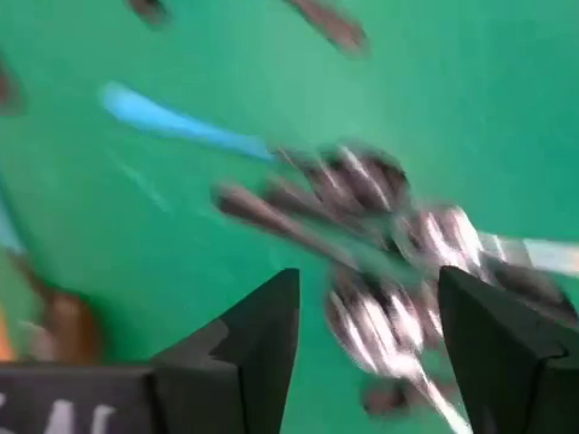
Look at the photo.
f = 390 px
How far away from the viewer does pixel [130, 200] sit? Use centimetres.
Its depth is about 22.6 centimetres.
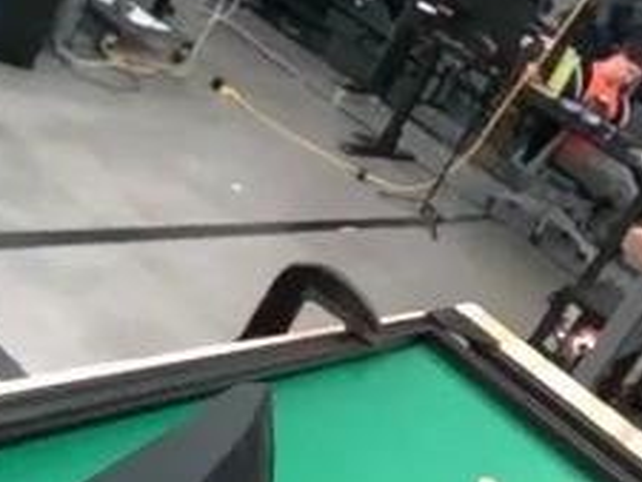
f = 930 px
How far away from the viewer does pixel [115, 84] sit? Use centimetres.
Its depth is about 378.0 centimetres.
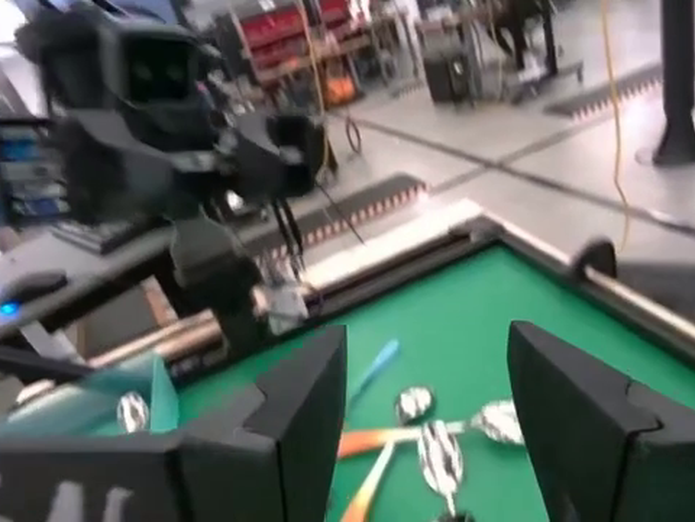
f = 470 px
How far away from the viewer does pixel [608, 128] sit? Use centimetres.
Its depth is about 313.0 centimetres.
